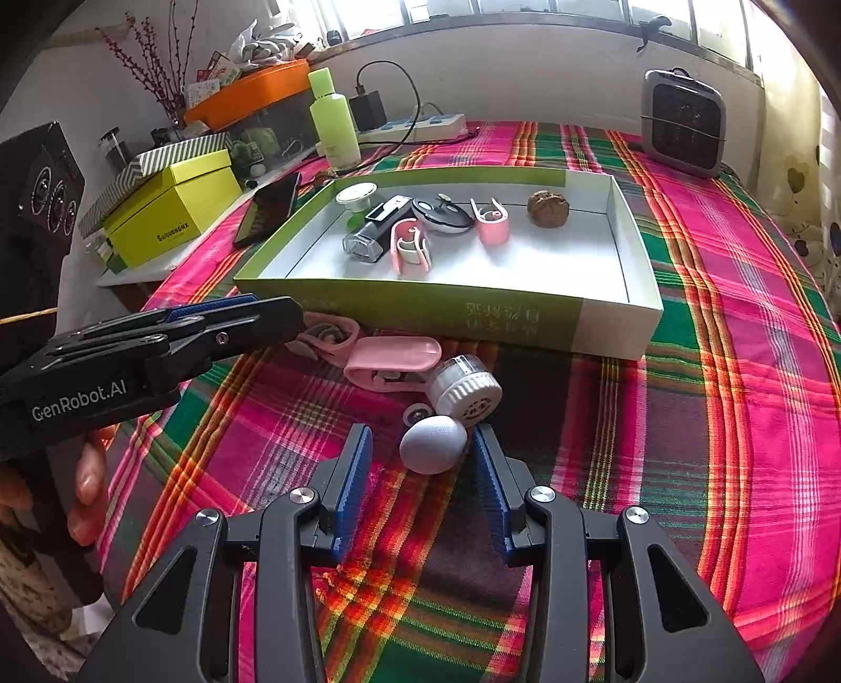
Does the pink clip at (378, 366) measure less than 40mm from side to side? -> yes
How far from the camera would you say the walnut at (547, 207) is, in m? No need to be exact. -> 0.19m
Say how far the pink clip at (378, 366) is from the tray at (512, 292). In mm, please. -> 64mm
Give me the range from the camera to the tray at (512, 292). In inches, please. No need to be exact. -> 5in
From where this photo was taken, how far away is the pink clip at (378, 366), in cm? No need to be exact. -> 14cm
